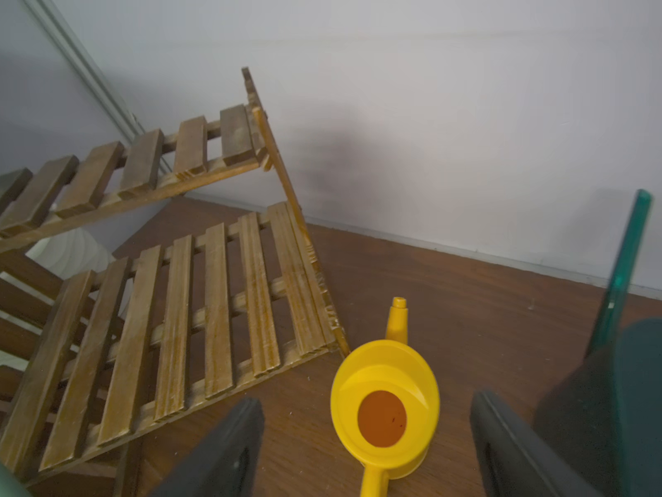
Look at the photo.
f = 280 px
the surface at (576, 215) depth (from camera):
33 cm.
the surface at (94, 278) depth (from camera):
39 cm.
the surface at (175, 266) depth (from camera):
36 cm.
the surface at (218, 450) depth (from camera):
7 cm.
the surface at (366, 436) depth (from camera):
22 cm.
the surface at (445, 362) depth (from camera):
35 cm.
